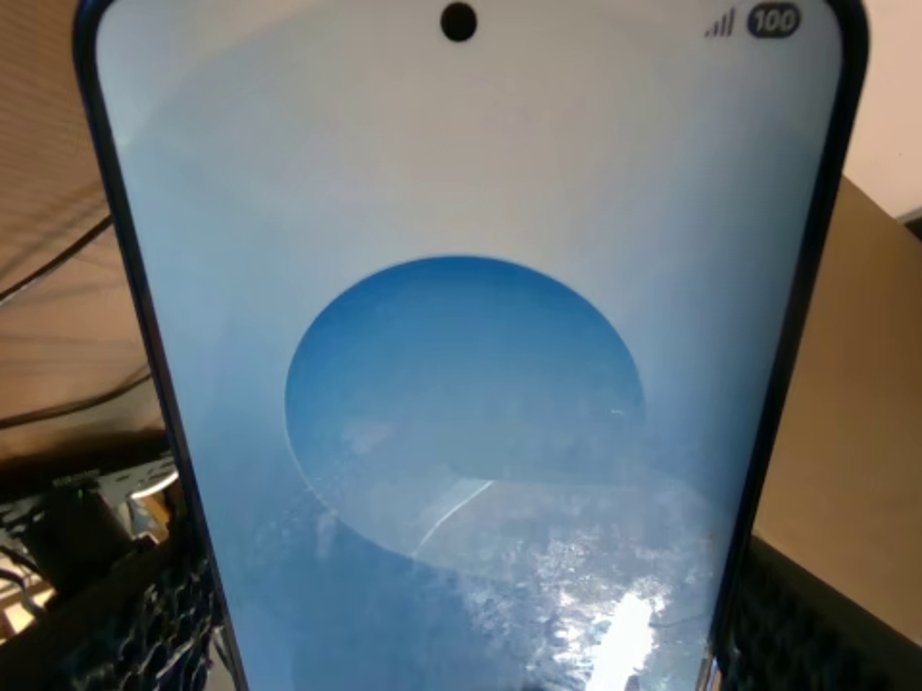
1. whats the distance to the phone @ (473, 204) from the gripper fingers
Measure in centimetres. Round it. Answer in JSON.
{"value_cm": 6}
